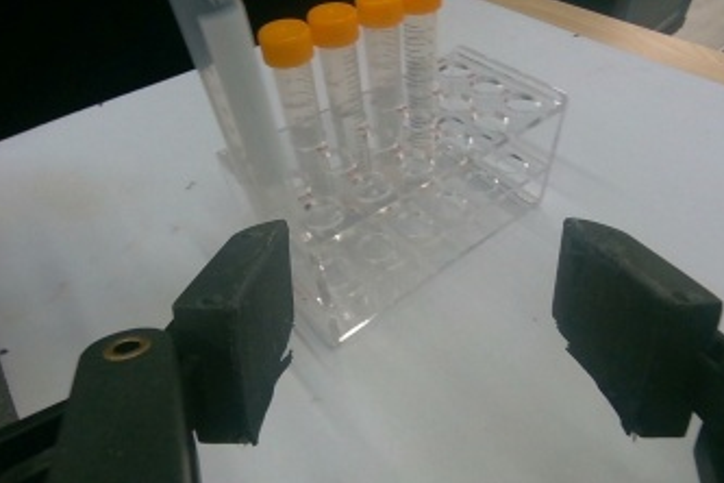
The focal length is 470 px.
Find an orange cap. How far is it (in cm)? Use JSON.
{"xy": [331, 20], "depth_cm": 19.2}
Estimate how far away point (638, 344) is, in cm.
7.6
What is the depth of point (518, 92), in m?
0.243
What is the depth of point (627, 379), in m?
0.079
